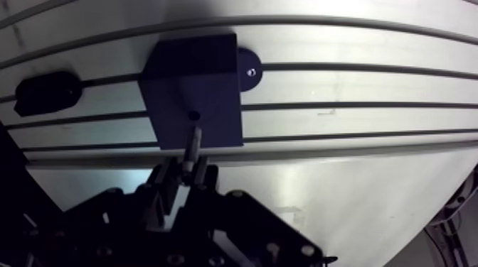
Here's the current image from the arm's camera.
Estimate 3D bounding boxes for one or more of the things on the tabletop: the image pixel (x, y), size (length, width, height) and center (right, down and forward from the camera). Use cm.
- black plastic part: [57, 91]; [9.4, 3.9, 3.4]; [-22.1, -4.8, 25.4] cm

